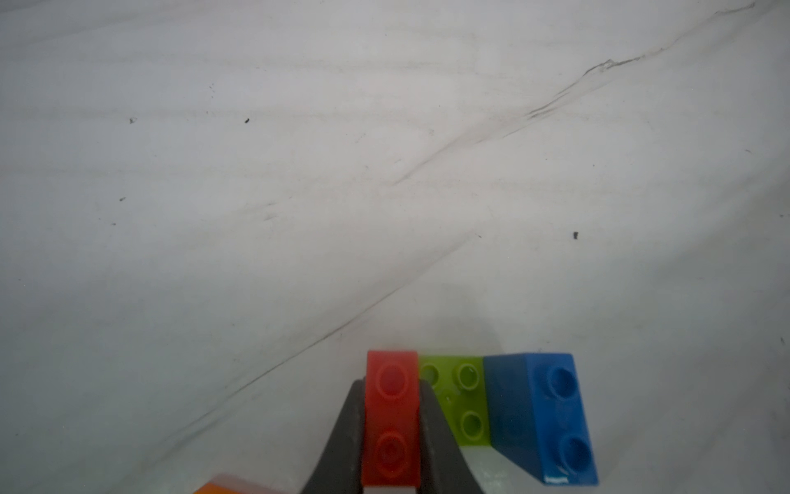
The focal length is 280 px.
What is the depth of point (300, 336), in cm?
12.7
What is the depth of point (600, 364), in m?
0.129
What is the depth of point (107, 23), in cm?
19.5
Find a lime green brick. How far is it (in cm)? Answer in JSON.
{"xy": [454, 374], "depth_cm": 10.5}
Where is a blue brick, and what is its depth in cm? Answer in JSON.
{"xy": [536, 410], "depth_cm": 7.8}
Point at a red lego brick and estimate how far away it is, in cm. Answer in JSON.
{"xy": [391, 450], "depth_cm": 6.7}
